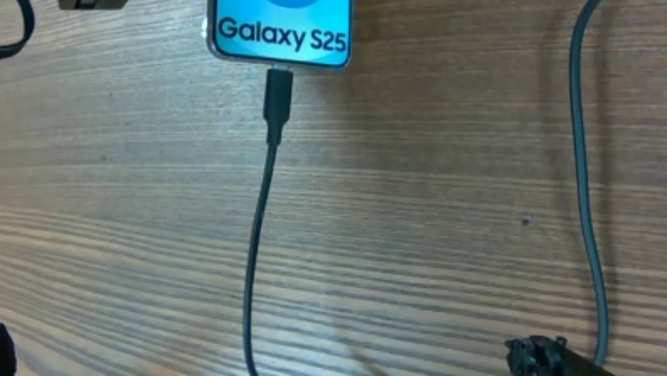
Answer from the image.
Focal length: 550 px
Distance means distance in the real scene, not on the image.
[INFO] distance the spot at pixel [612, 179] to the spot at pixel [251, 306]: 19.7 centimetres
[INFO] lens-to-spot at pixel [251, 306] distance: 32.4 centimetres
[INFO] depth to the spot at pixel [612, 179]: 24.2 centimetres
